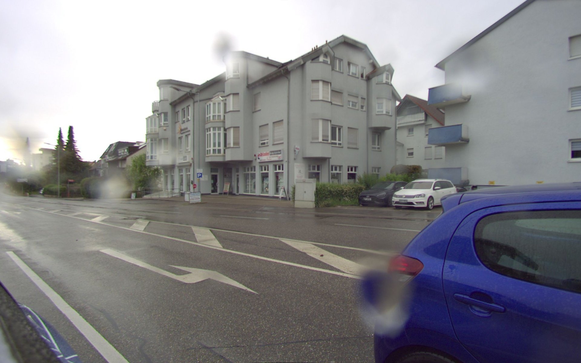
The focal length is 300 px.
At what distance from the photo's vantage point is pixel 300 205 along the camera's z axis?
16515 millimetres

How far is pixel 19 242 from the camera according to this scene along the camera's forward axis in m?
8.17

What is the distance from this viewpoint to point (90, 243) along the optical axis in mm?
7924

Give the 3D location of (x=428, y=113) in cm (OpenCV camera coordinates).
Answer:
(1758, -800, 3713)

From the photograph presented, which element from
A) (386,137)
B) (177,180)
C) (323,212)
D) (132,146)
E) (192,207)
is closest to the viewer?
(323,212)

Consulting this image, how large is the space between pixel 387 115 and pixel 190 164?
1889cm

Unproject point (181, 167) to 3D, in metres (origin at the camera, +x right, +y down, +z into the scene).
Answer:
(-10.93, -1.28, 31.45)

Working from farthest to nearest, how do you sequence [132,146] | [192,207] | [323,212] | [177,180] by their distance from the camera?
[132,146] > [177,180] > [192,207] > [323,212]

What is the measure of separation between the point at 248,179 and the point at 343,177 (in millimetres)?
9743

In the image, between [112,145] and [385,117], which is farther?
[112,145]

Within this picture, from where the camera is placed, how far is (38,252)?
6.95 meters

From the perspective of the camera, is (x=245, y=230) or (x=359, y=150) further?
(x=359, y=150)

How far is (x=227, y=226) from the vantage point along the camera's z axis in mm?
10469

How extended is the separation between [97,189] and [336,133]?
3183 centimetres

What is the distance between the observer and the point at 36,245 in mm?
7809

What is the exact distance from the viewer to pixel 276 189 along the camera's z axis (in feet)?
78.8

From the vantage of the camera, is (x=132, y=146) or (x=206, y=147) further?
(x=132, y=146)

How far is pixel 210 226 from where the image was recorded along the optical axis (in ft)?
34.8

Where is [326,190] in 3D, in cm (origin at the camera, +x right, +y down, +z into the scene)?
(224, 52, 1695)

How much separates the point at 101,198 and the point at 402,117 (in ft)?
130

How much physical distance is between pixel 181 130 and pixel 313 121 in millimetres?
15896

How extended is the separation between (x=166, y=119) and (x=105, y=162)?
53.2 m

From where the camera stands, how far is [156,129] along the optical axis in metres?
34.2
